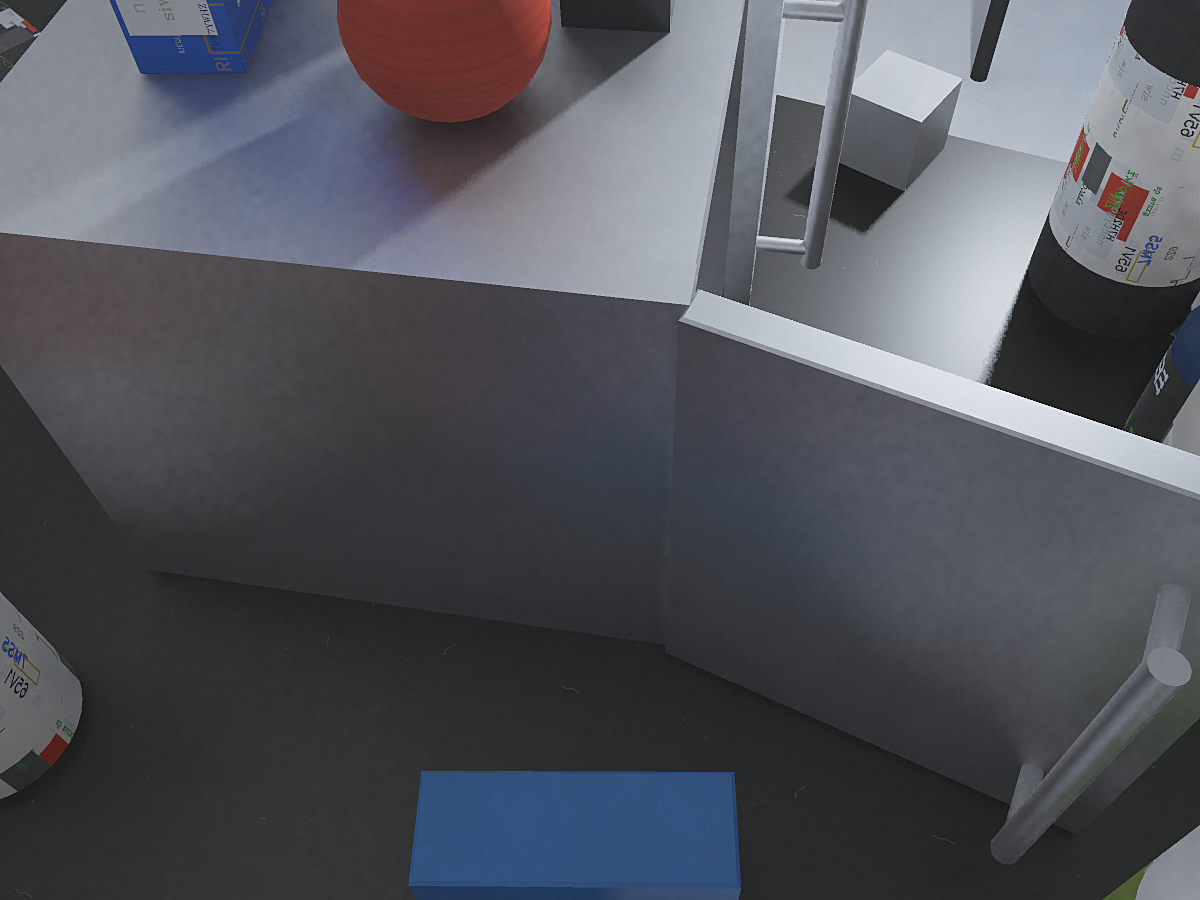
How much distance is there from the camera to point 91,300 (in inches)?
14.42

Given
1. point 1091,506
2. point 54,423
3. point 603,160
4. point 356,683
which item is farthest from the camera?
point 356,683

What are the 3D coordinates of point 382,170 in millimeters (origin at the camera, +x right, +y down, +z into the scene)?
(-71, -91, 359)

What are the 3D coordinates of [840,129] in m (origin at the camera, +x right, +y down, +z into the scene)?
(0.114, -0.151, 0.518)

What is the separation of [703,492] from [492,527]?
0.101 metres

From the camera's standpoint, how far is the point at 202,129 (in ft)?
1.230

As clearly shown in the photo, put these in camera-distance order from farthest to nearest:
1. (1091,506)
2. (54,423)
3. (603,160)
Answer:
(54,423), (603,160), (1091,506)

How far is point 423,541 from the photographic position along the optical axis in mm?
459

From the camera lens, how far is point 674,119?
1.215 ft

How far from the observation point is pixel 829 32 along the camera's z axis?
1960mm

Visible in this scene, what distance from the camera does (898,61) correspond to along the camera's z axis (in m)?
0.666

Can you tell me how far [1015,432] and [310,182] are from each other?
0.754ft

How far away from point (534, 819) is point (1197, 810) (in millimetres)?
272

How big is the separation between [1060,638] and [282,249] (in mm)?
272

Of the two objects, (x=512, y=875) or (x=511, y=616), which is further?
(x=511, y=616)

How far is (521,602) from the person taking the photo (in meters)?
0.488

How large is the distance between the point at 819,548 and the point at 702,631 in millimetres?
102

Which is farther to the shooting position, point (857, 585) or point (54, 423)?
point (54, 423)

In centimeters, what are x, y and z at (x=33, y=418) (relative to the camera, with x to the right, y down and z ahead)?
(-30.3, -1.7, 58.7)

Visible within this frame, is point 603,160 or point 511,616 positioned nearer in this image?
point 603,160

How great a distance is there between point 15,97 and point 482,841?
311 millimetres

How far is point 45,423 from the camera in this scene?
1.429 feet

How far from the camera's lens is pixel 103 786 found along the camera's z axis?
46.6 centimetres
